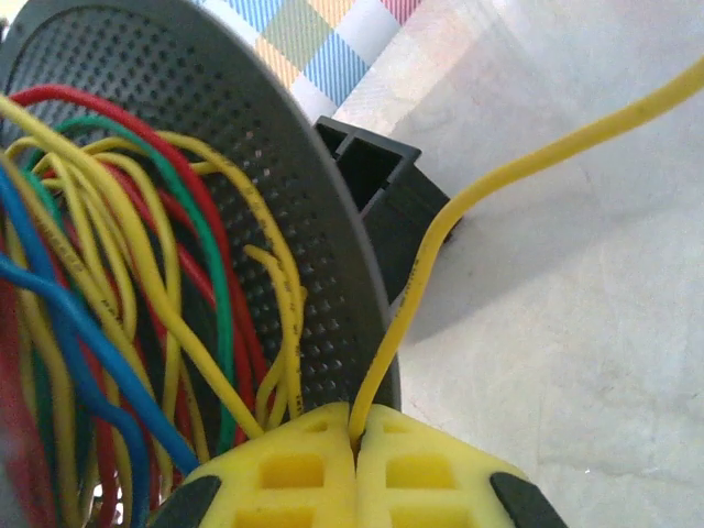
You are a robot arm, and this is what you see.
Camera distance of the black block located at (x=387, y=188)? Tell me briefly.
Roughly 0.312 m from the viewpoint.
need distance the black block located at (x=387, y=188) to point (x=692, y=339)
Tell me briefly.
Estimated: 0.195 m.
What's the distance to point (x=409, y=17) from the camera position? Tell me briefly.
0.698 m, roughly.
